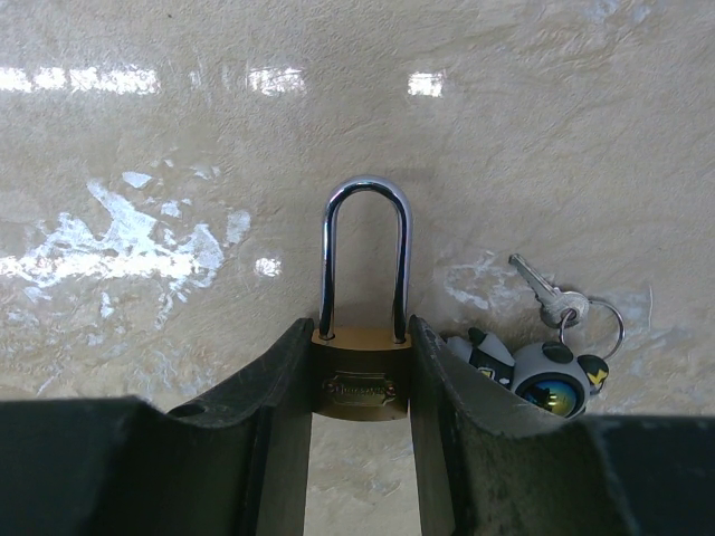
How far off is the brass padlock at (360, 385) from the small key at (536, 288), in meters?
They're about 0.069 meters apart.
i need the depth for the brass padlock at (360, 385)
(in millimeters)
Somewhere near 130 millimeters.
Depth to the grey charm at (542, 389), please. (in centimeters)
14.1 centimeters, roughly.
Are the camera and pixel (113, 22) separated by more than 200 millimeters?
no
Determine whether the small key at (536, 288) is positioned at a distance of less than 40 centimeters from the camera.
yes
